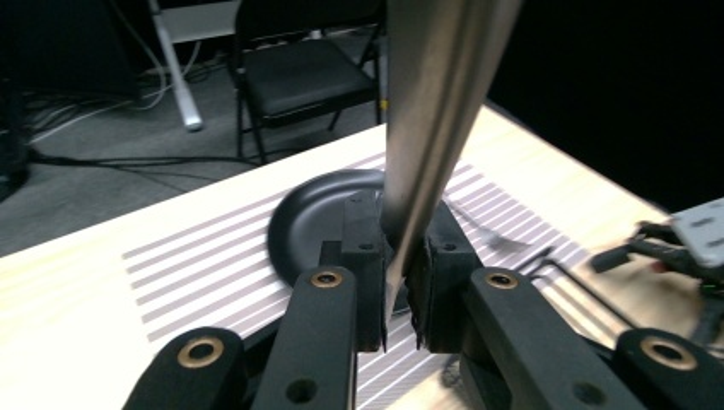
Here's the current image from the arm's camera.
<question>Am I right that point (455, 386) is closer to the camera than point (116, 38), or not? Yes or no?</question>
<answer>Yes</answer>
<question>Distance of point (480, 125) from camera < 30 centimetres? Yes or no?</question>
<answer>No</answer>
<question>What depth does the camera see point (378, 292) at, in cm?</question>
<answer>Approx. 8.0 centimetres</answer>
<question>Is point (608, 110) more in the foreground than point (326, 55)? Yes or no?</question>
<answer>Yes</answer>
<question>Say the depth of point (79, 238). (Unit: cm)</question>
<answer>Approx. 42.3 centimetres</answer>
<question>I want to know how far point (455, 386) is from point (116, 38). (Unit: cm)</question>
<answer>Approx. 165.1 centimetres</answer>
